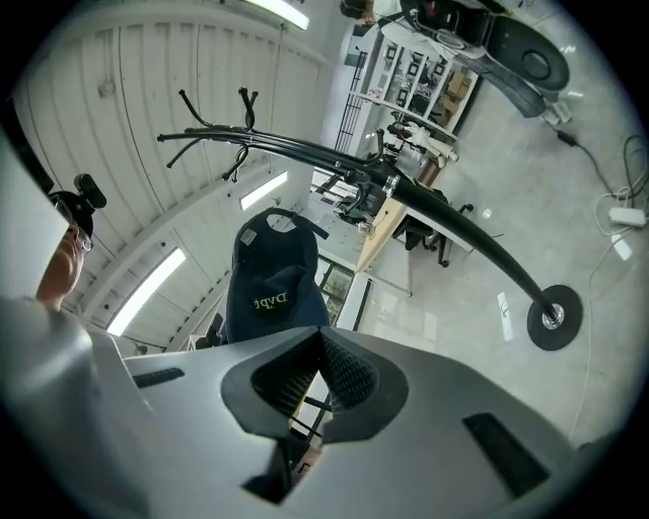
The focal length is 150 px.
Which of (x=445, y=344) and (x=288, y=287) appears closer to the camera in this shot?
(x=288, y=287)

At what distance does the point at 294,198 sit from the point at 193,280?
3.185m

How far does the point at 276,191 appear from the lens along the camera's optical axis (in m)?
3.148

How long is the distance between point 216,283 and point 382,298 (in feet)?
10.461

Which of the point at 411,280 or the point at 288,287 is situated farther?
the point at 411,280

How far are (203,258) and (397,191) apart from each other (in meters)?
2.806

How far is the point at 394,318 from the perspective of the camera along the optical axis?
1.797 m

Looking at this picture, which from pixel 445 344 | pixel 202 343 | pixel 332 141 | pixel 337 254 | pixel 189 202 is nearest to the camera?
pixel 202 343

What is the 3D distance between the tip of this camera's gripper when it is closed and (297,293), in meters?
0.150

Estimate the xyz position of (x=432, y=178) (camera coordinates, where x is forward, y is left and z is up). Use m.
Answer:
(2.280, -2.022, 1.429)

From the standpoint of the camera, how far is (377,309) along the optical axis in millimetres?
2456

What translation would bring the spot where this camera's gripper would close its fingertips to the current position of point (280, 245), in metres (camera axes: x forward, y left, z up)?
(0.176, 0.072, 0.073)

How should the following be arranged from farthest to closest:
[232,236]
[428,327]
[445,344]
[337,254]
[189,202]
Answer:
[337,254] → [232,236] → [189,202] → [428,327] → [445,344]

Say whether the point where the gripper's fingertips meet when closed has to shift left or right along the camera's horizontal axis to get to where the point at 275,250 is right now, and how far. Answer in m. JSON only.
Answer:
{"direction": "left", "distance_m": 0.081}

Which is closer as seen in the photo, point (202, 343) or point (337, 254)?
point (202, 343)

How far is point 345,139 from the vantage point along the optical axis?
20.660ft

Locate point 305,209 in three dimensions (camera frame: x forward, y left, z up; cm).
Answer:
(466.3, 52.0, 148.5)

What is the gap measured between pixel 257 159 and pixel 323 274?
2.928m

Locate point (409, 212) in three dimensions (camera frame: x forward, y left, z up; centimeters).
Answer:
(105.8, -66.5, 34.0)

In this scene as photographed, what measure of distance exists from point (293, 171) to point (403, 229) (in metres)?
3.063

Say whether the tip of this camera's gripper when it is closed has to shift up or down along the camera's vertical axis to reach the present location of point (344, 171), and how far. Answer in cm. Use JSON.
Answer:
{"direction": "up", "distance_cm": 24.0}

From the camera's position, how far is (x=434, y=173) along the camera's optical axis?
2.205 meters

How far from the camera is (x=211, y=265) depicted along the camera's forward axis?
2383 mm

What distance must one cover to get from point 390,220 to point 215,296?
327.7 centimetres

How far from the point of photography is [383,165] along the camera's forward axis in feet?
4.111

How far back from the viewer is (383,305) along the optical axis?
2310 mm

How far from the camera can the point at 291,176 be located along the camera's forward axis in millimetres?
3354
